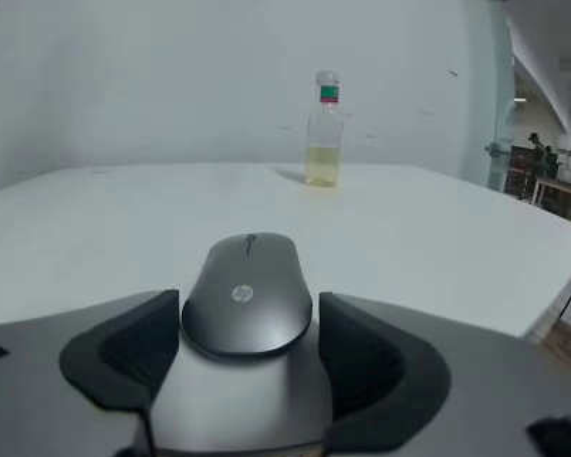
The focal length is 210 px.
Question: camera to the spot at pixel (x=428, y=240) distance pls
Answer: 21.7 centimetres

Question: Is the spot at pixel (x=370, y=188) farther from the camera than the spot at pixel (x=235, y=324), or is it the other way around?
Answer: the spot at pixel (x=370, y=188)

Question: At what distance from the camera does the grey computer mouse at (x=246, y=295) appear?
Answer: 9.7 centimetres

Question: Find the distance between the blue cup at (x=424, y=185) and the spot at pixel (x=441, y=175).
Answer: I can't spot any blue cup.

